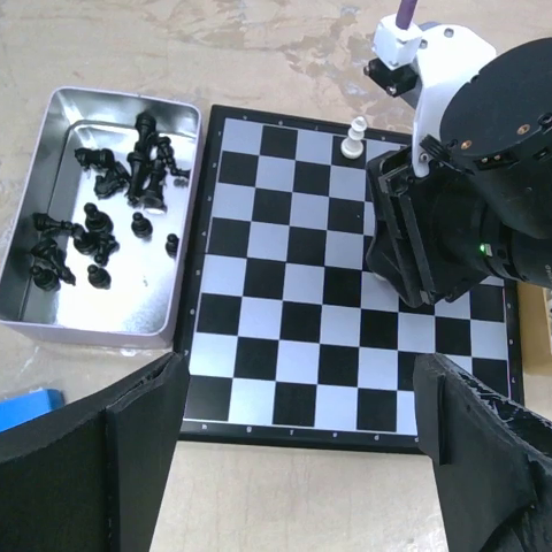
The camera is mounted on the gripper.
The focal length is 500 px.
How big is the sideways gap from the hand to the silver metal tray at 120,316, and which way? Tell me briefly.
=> That's 0.156m left.
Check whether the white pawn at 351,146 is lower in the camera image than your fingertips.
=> No.
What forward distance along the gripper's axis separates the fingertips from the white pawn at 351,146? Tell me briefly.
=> 0.298m in the pointing direction.
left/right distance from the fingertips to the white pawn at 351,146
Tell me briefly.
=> Best guess: 0.024m right.
